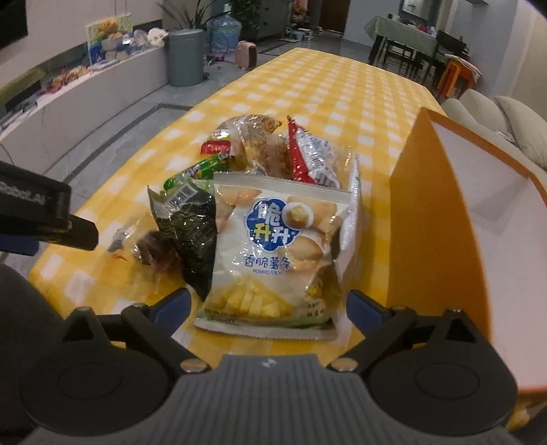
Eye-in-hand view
Question: Next: the point at column 380, row 33 or the point at column 333, row 181, which is closer to the camera?
Answer: The point at column 333, row 181.

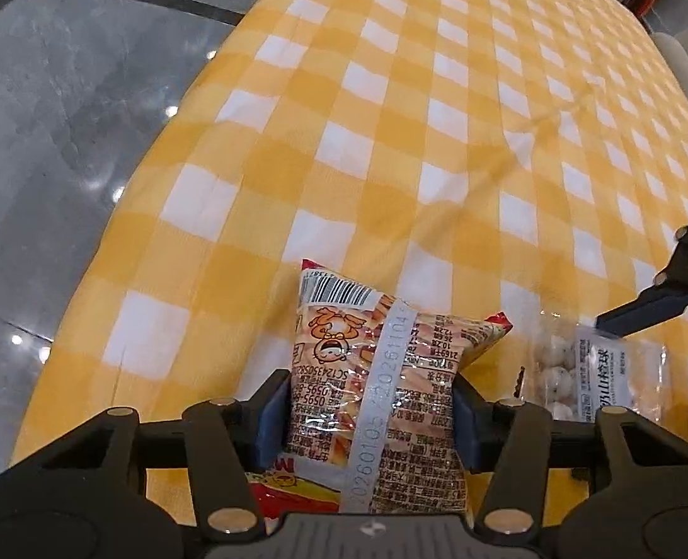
Question: Next: the point at column 448, row 546 or the point at column 649, row 447, which is closer to the camera?
Answer: The point at column 448, row 546.

